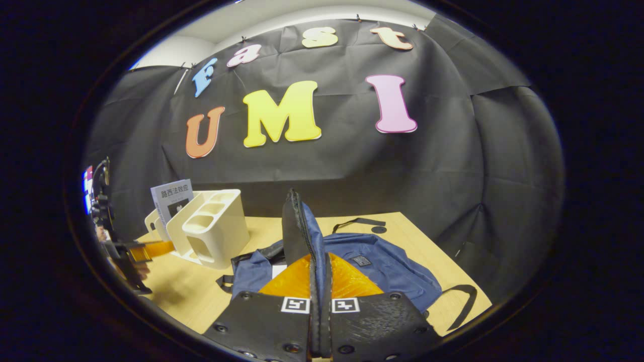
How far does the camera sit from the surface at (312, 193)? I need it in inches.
25.8
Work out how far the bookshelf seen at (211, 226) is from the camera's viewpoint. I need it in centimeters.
30.8
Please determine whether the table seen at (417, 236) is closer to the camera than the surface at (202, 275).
nope
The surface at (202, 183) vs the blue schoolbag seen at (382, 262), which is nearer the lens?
blue schoolbag seen at (382, 262)
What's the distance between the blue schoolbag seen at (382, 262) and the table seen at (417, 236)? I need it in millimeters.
242
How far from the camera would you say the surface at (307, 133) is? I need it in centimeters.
59.1
